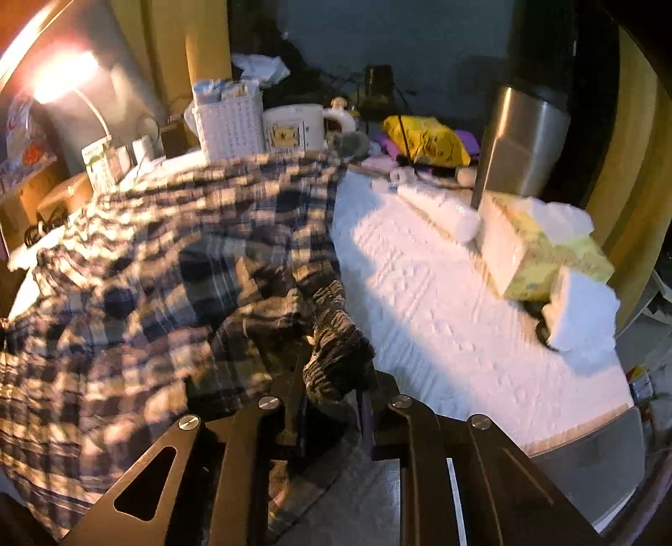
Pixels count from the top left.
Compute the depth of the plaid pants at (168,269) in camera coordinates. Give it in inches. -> 5.6 inches.
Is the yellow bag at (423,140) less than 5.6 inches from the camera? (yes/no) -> No.
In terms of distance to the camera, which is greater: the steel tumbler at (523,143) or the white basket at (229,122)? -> The white basket.
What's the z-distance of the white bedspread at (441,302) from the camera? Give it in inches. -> 6.8 inches.
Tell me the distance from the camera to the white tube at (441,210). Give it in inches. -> 8.4 inches.
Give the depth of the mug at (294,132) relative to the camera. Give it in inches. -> 12.7 inches.
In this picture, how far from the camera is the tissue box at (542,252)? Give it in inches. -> 5.2 inches.
